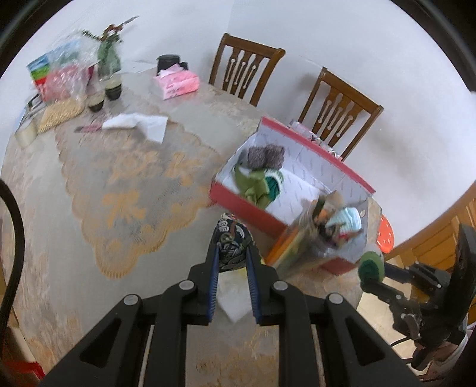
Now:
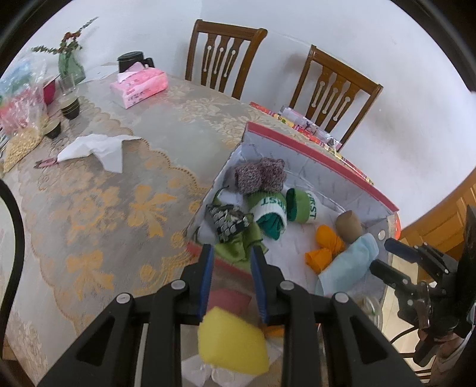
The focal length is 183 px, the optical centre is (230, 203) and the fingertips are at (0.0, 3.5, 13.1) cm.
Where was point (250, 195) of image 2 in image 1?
[256, 170]
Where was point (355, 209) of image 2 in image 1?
[339, 190]
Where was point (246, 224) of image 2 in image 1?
[258, 178]
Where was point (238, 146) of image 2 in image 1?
[253, 135]
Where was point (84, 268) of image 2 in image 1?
[119, 203]
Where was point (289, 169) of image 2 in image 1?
[289, 155]
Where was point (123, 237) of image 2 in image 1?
[159, 184]
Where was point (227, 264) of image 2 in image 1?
[244, 201]
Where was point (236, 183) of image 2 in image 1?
[247, 160]
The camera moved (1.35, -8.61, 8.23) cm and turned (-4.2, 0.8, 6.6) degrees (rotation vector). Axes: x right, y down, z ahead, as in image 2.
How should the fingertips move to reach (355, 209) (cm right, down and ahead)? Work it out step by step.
Same point in image 1: (339, 190)
Lens distortion: too large to triangulate
Depth ~ 25.4 cm
Right of the camera ~ 21.0 cm
Down from the camera ~ 1.1 cm
Offset = (right, down, depth) - fingertips = (21.0, 1.1, 25.4) - (0.0, 3.5, 13.1) = (21.0, -2.4, 12.3) cm
Is that point where the fingertips would close? no
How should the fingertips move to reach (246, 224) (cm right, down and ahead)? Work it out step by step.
Same point in image 1: (258, 178)
Lens distortion: small
Corrected for the turn = (258, 178) rotated by (4.2, -0.8, -6.6) degrees = (252, 161)
Shift in y = 161 - 224 = -63 px
Pixels from centre = 161 - 203 = -42 px
Depth = (focal length * move down - pixels from centre * move ahead) / shift = (183 * (-8.61) - (-42) * 8.23) / (-63) = (-1575.63 - (-345.66)) / (-63) = -1229.97 / (-63) = 19.5 cm
Right of the camera = (x - centre x) * depth / focal length = (246 - 230) * 19.5 / 183 = 1.7 cm
Down from the camera = (y - centre y) * depth / focal length = (224 - 203) * 19.5 / 183 = 2.2 cm
Offset = (right, down, depth) - fingertips = (1.7, 2.2, 19.5) - (0.0, 3.5, 13.1) = (1.7, -1.3, 6.4) cm
Is that point where the fingertips would close? no
